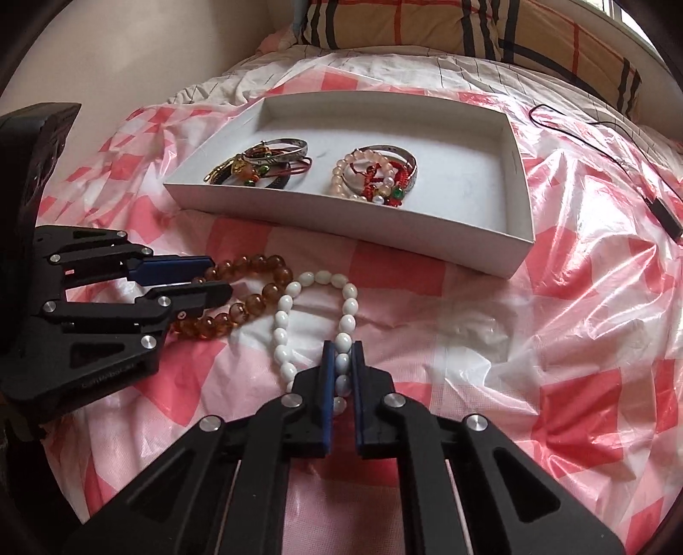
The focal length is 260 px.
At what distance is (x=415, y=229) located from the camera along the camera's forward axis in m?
0.133

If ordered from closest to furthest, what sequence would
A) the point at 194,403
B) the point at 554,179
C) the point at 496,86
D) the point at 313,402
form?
1. the point at 313,402
2. the point at 194,403
3. the point at 554,179
4. the point at 496,86

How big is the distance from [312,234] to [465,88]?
0.444 m

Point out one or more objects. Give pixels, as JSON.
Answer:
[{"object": "pink-checked plastic sheet", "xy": [576, 299]}, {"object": "plaid pillow", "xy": [427, 25]}, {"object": "white bead bracelet", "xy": [316, 316]}]

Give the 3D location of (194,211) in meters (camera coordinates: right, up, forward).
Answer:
(-0.131, 0.065, 0.197)

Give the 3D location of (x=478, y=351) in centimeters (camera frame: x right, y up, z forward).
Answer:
(6.7, -3.2, 11.5)

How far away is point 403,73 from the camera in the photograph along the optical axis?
40.8cm

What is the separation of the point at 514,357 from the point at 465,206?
0.361 feet

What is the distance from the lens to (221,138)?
23.5cm

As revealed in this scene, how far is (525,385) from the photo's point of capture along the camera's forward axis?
0.315 feet

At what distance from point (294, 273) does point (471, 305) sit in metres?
0.101

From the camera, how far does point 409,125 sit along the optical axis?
230 mm

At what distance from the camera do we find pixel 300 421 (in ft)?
0.234

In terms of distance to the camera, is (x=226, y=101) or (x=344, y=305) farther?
(x=226, y=101)

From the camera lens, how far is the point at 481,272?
0.463 ft

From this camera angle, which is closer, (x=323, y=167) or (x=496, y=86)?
(x=323, y=167)

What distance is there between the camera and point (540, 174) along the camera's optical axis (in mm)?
167

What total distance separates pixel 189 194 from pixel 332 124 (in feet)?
0.551
